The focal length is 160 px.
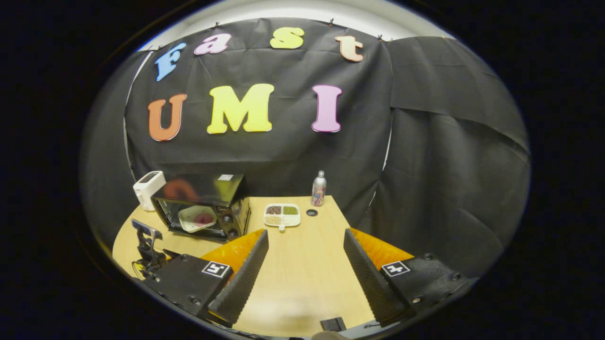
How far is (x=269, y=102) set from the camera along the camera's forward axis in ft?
2.29

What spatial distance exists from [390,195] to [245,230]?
2.961ft

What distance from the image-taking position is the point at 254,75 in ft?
2.03

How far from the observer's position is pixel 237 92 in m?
0.64

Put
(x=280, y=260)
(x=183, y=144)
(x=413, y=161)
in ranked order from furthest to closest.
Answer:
(x=413, y=161) > (x=183, y=144) > (x=280, y=260)

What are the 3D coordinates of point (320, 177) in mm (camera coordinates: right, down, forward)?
(81, 20, 702)

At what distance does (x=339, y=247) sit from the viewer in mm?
475

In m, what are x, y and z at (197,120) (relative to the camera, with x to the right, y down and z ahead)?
(-0.565, -0.323, 0.605)

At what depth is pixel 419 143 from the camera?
0.64 m

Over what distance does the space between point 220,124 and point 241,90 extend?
238 mm

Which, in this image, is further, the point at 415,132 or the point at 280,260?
the point at 415,132

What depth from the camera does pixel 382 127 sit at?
846 millimetres

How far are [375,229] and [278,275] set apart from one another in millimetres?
932

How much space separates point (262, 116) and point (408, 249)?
1.25 m

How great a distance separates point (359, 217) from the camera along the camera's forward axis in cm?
113.0

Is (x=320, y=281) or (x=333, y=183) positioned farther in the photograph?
(x=333, y=183)

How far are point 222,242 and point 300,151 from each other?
64.4cm

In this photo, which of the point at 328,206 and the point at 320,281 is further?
the point at 328,206

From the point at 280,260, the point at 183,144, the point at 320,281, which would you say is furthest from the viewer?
the point at 183,144

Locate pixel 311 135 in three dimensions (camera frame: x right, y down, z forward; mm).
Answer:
(46, -243, 805)

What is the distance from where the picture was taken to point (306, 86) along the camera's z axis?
0.70 m

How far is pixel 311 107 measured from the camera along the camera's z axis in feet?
2.46

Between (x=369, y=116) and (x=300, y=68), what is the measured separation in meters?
0.54
